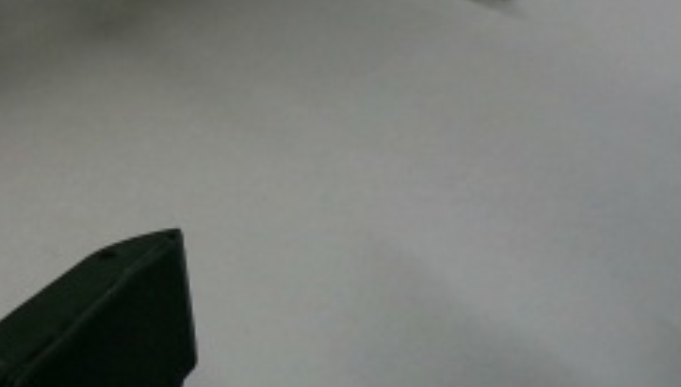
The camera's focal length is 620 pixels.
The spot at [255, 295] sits 14.9 centimetres from the camera.
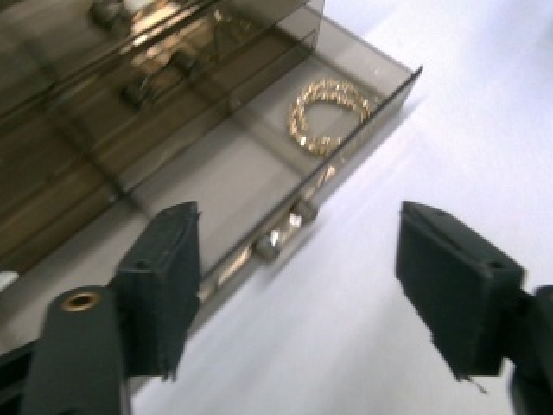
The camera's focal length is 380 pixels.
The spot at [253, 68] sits 21.2 centimetres from the camera.
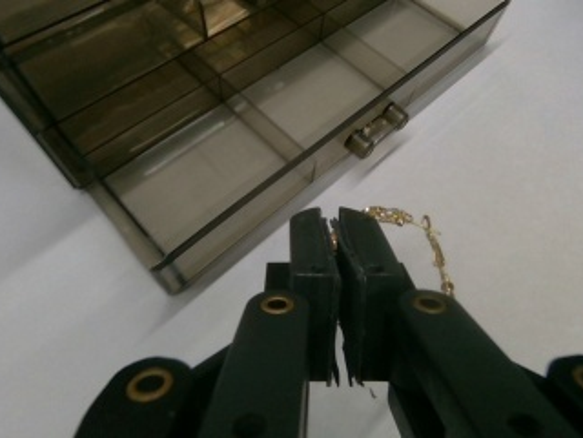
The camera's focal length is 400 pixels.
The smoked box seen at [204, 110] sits 20.0 centimetres from the camera.
